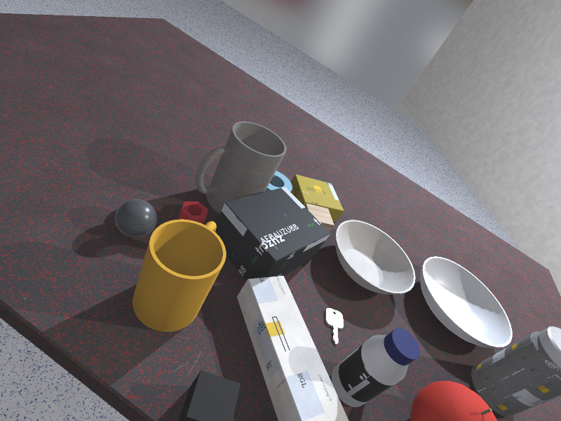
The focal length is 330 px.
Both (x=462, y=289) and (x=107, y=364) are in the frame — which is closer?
(x=107, y=364)

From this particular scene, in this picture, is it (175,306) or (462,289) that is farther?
(462,289)

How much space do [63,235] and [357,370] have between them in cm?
32.6

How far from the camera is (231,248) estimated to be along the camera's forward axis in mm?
408

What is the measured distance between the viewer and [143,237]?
0.384 m

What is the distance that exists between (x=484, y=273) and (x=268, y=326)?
21.81 inches

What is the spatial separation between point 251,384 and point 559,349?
33.4 centimetres

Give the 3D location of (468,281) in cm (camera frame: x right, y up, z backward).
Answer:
(32.4, -12.2, -57.3)

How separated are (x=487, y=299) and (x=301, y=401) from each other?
0.421 m

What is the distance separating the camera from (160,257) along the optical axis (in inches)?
13.02

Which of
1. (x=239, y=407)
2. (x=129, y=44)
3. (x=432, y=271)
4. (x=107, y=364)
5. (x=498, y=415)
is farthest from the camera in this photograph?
(x=129, y=44)

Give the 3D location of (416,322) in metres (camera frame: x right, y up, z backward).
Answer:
(0.196, -0.161, -0.481)

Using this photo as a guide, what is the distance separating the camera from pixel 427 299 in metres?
0.491

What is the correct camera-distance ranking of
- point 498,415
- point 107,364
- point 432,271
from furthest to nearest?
1. point 432,271
2. point 498,415
3. point 107,364

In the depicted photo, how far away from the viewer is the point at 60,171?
40.1cm

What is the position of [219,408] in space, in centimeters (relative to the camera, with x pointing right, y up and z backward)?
(-4.7, -15.3, -25.8)

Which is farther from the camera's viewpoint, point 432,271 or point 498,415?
point 432,271

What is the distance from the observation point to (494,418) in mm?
320

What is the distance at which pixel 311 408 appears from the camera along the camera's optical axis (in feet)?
0.940

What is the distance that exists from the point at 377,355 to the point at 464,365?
23.6 cm

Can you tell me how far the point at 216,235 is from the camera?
31.4 cm

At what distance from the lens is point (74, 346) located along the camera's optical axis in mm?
277

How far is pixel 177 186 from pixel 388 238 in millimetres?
340
